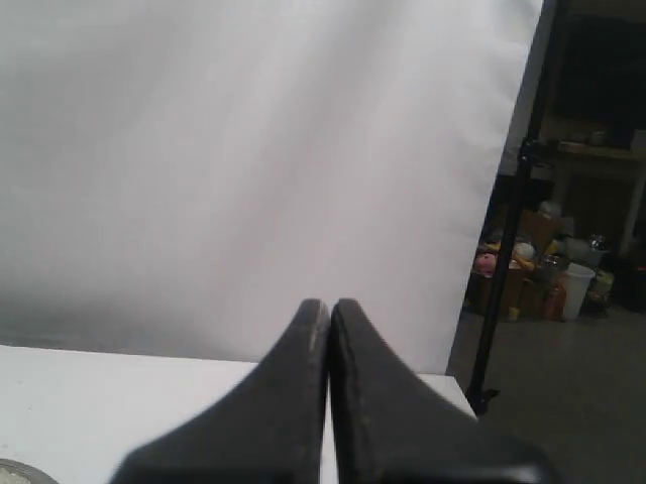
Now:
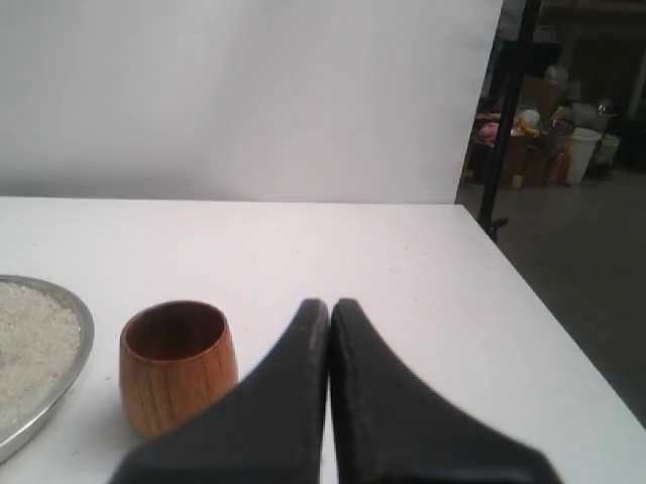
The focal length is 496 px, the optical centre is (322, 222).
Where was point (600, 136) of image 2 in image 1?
[593, 274]
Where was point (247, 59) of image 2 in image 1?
[255, 230]
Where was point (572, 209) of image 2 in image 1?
[569, 346]
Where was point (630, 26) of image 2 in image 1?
[618, 171]
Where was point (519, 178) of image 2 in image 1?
[515, 311]
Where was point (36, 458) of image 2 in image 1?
out of view
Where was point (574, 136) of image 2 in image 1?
[568, 272]
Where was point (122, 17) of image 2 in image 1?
[145, 189]
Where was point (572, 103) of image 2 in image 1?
[566, 238]
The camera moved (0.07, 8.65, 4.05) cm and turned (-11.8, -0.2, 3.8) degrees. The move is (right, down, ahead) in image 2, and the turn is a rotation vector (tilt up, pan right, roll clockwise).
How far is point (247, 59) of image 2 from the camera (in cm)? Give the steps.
Same point in image 1: (255, 230)
Lens distortion: small
With the camera's turn undone = (255, 230) rotated by (11.8, 0.2, -3.8) degrees = (253, 131)
Parallax in y = 131 - 59 = 72 px
Pixels from centre = 131 - 222 = -91 px
Depth = (focal length · move down - pixels from centre · move ahead) / parallax = (496 · 8.65 - (-91) · 4.05) / 72 = (4290.4 - (-368.55)) / 72 = 4658.95 / 72 = 64.7 cm
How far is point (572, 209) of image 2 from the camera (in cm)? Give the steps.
Same point in image 1: (569, 346)
Lens distortion: small
With the camera's turn undone = (569, 346) rotated by (11.8, 0.2, -3.8) degrees = (569, 225)
Parallax in y = 225 - 209 = 16 px
Pixels from centre = 225 - 222 = 3 px
Depth = (focal length · move down - pixels from centre · move ahead) / parallax = (496 · 8.65 - 3 · 4.05) / 16 = (4290.4 - 12.15) / 16 = 4278.25 / 16 = 267.4 cm
